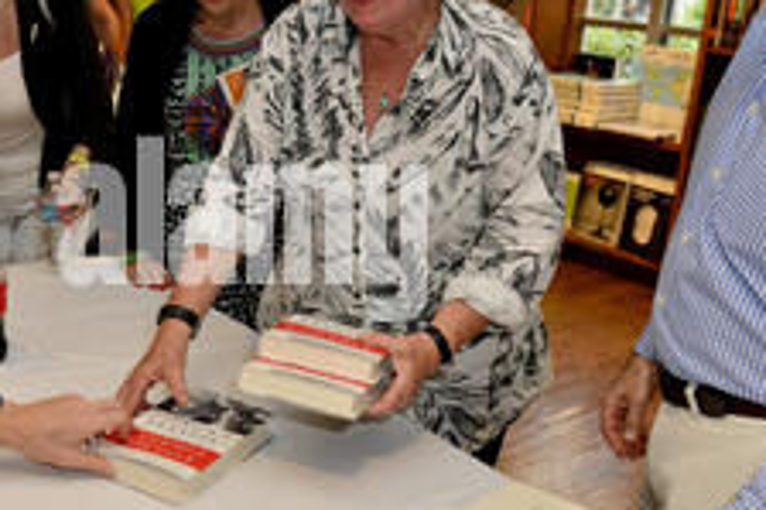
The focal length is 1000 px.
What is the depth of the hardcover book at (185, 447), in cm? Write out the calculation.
Endpoints: (124, 484), (242, 400)
Physical size ≈ 21.4 cm
Size in the image = sqrt((242 - 124)^2 + (484 - 400)^2) = 145 px
Distance from the camera = focal length * physical size / size in the image = 1000 * 21.4 / 145 = 147.6 cm
